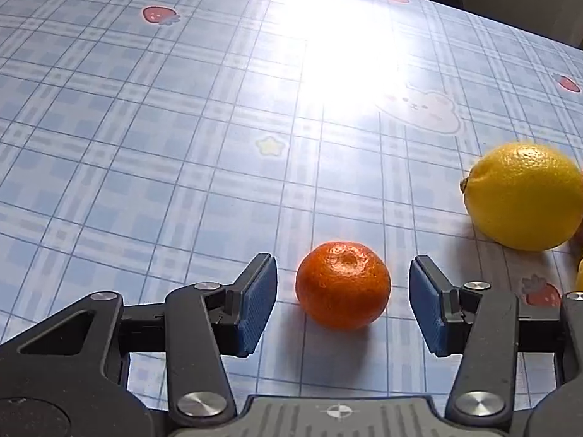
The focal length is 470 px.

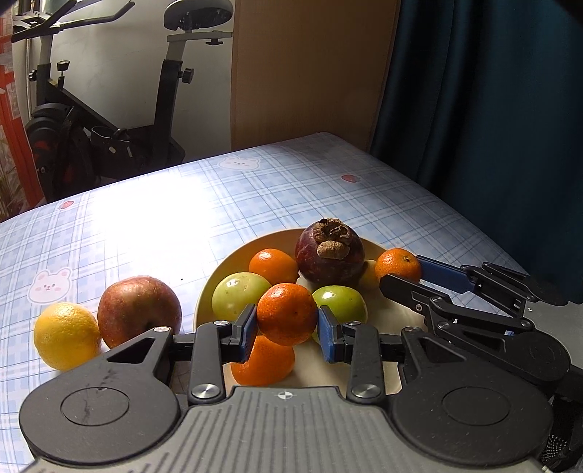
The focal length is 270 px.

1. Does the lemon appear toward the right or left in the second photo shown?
Left.
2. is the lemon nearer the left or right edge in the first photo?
Right.
